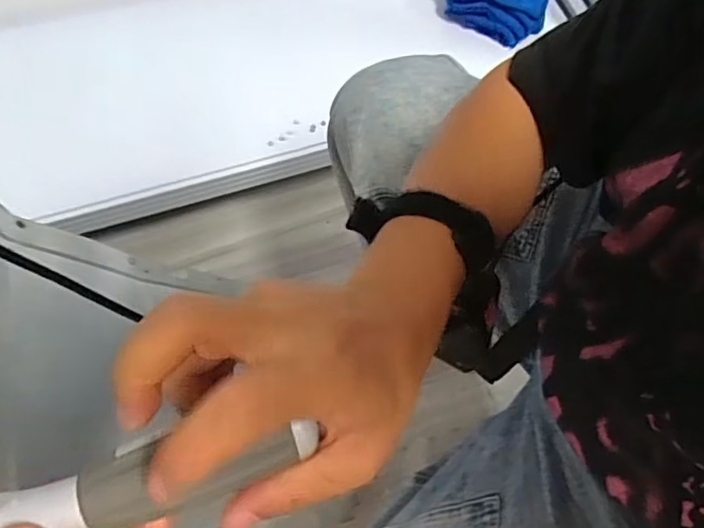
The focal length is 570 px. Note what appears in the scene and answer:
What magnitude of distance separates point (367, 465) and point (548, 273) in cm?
36.8

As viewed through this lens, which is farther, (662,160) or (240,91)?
(240,91)

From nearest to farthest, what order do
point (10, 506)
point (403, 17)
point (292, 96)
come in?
point (10, 506), point (403, 17), point (292, 96)

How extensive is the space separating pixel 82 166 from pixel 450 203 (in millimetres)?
1102

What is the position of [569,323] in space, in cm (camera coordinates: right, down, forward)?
(15.1, 4.1, 38.7)

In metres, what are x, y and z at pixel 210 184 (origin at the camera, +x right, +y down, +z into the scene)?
(-0.209, -0.120, 0.886)

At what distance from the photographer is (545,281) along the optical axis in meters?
0.543

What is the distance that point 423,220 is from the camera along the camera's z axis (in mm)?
308

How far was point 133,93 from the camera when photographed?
1150mm

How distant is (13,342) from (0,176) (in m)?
0.845

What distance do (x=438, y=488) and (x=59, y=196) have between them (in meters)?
1.020

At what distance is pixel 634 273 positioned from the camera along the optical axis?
32.4 centimetres

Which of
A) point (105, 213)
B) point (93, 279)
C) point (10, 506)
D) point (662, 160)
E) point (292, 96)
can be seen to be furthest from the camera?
point (292, 96)

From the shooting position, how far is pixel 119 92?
1143mm

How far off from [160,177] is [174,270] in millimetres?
420

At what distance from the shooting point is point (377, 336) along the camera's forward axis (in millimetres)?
240

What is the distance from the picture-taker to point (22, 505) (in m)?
0.208

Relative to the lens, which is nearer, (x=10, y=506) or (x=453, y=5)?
(x=10, y=506)

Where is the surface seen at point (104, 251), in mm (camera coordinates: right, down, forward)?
(-241, -13, 594)

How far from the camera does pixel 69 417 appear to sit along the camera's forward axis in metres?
0.495

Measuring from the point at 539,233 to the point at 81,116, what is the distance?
971mm

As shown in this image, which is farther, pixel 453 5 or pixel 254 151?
pixel 254 151

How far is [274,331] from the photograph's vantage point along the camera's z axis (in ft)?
0.678
